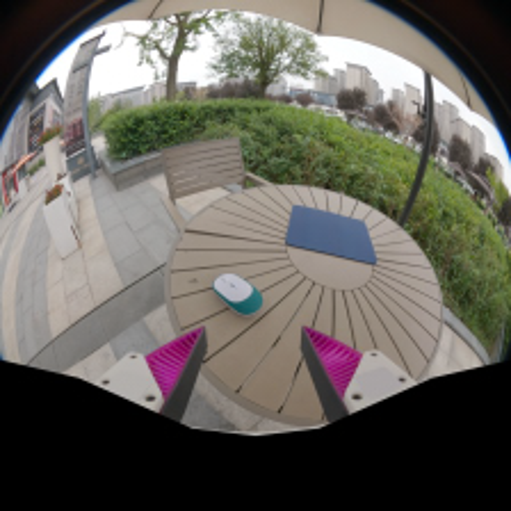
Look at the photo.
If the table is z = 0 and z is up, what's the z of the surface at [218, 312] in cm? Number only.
0.0

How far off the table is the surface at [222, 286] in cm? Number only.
1.9

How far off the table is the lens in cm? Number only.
31.4

